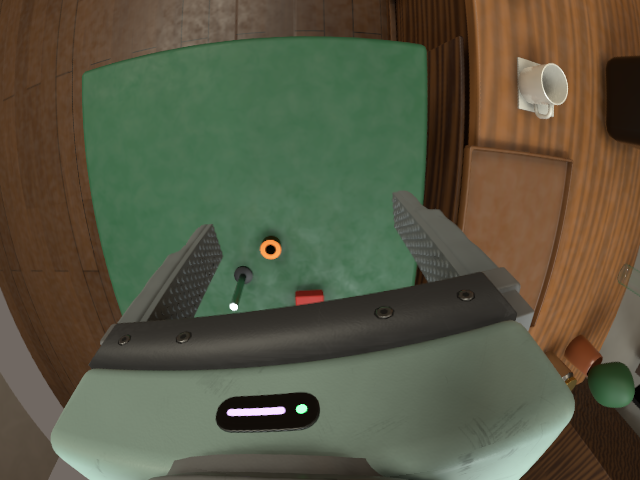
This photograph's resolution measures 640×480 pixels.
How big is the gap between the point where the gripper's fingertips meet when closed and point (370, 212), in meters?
0.495

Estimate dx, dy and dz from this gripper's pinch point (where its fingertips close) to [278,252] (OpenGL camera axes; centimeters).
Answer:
(-7.8, -3.6, -46.2)

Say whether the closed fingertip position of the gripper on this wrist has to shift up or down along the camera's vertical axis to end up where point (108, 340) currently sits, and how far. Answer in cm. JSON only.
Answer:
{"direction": "down", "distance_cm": 3.8}

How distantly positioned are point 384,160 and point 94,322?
211.0cm

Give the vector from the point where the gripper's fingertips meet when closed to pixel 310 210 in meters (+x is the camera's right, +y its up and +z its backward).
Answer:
(-0.010, 0.054, -0.465)

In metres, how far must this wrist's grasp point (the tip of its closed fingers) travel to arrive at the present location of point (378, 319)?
0.124

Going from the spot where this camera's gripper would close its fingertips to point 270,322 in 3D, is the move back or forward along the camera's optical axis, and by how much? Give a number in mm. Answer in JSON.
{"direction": "back", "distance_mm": 113}

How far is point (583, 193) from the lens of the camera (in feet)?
2.283

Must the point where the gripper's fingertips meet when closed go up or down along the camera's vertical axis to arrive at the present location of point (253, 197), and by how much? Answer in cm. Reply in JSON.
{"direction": "up", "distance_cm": 8.1}

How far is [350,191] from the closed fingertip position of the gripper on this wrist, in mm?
473

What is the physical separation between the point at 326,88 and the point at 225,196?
30.7cm

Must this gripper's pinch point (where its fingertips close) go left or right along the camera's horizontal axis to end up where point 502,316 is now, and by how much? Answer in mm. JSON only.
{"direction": "right", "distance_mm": 50}

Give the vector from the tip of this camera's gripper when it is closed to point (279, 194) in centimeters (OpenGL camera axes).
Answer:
(-7.5, 8.6, -44.7)

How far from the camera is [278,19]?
1181mm

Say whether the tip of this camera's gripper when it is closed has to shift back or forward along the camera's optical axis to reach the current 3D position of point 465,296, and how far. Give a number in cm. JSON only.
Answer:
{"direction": "back", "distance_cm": 11.9}

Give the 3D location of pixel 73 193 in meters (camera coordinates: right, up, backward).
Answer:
(-1.429, 0.270, -1.356)

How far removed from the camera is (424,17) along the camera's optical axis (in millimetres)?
892

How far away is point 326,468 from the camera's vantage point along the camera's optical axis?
0.112 feet

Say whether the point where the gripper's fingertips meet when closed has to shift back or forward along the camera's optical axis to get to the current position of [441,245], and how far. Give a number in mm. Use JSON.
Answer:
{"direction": "back", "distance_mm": 73}

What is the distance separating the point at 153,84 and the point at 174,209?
11.07 inches
